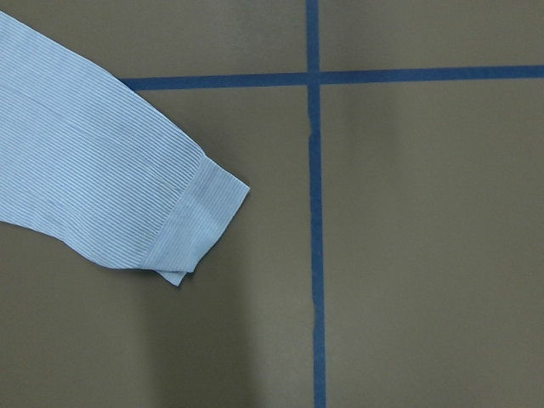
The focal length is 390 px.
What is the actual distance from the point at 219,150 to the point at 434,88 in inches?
7.05

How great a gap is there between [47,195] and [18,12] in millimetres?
152

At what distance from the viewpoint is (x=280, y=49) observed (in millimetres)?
315

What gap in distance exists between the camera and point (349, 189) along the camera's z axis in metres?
0.318

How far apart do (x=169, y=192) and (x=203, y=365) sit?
147 mm

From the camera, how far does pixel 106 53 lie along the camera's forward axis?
0.320 m

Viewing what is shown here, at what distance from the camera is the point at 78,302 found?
330 millimetres

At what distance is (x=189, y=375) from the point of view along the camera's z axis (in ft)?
1.078

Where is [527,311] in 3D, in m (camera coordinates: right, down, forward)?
(0.207, 0.089, 0.319)

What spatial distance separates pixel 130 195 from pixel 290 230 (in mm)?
133

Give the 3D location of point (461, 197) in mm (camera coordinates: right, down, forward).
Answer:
(151, -4, 316)

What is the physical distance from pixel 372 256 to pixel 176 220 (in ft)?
0.531

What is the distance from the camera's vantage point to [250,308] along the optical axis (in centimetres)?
32.5

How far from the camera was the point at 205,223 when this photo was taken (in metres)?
0.319

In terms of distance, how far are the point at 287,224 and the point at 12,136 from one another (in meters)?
0.240

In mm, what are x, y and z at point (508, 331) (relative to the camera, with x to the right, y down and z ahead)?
(192, 105, 320)

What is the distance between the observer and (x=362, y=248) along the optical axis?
0.320 metres

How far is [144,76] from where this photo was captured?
32.0cm
